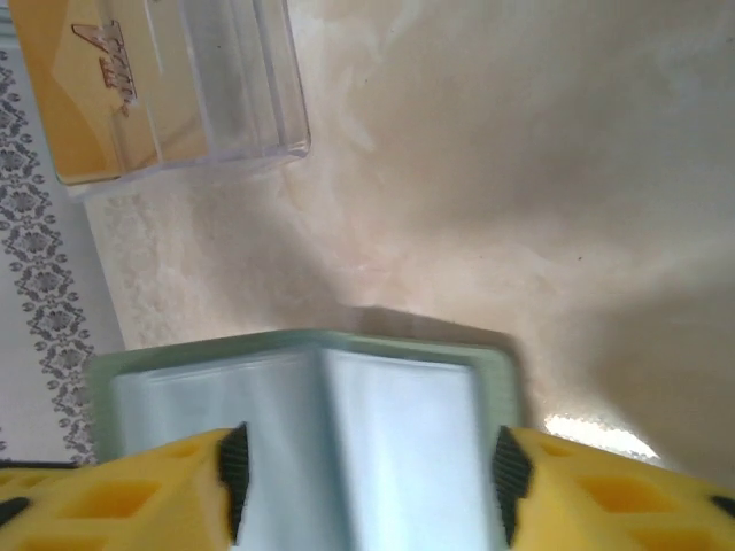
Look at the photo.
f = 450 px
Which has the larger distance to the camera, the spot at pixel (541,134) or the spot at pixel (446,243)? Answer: The spot at pixel (446,243)
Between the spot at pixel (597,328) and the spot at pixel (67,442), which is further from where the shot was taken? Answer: The spot at pixel (67,442)
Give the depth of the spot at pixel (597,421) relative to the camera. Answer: 3.8 inches
